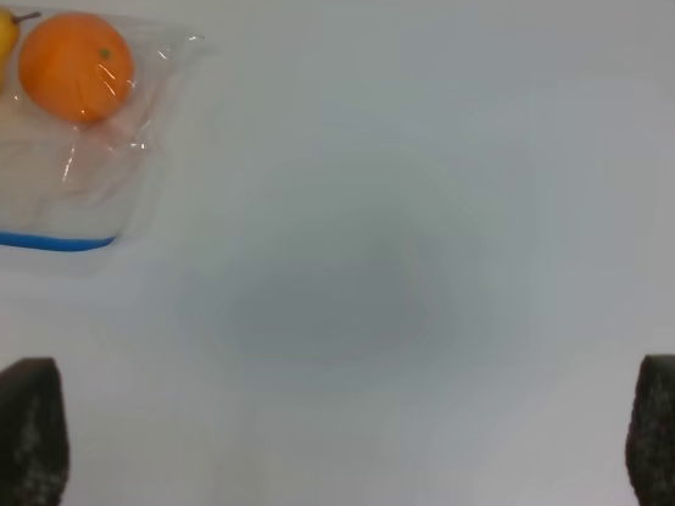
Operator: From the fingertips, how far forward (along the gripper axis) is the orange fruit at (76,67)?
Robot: about 39.8 cm
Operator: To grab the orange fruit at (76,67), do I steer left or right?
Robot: left
